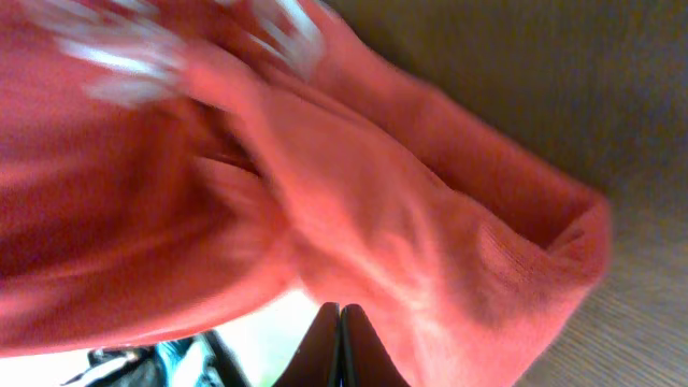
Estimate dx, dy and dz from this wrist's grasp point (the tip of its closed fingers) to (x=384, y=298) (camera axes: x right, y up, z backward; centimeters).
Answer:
(1.9, -1.1, -5.7)

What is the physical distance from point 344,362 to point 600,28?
104mm

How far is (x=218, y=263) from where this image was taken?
0.174m

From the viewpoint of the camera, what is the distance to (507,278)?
109 millimetres

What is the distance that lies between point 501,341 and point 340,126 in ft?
0.334

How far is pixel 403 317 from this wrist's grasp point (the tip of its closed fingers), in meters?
0.061

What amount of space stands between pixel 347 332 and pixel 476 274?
0.060 metres

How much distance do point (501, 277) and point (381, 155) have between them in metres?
0.062

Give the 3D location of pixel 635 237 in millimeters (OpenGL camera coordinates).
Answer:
(81, -12, -95)

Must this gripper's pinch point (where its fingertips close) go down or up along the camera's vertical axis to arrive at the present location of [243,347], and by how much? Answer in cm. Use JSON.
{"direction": "down", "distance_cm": 17.9}

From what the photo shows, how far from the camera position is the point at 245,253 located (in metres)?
0.177

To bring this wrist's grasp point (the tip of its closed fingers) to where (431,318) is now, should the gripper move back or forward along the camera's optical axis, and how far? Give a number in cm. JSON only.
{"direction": "forward", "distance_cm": 3.6}

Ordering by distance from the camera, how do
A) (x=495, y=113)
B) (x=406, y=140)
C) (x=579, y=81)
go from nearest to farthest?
(x=579, y=81), (x=495, y=113), (x=406, y=140)

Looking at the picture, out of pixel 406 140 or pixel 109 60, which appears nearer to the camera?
pixel 406 140

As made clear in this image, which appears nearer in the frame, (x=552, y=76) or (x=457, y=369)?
(x=552, y=76)

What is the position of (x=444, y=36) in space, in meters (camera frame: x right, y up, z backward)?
(0.038, 0.057, -0.127)

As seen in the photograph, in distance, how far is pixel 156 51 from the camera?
0.630ft

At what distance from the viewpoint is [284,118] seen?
0.523 feet

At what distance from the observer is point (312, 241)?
16.9cm

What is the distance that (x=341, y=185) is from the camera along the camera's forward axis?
0.144 metres

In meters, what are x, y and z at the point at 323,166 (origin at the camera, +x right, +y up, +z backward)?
(-0.008, 0.011, -0.149)

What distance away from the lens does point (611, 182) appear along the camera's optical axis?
0.096 meters

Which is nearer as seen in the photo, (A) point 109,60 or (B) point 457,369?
(B) point 457,369

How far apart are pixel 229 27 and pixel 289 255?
13.6 cm

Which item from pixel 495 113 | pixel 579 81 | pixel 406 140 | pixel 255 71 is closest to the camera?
pixel 579 81

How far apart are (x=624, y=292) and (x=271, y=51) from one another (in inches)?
7.17

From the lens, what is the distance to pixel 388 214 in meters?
0.133
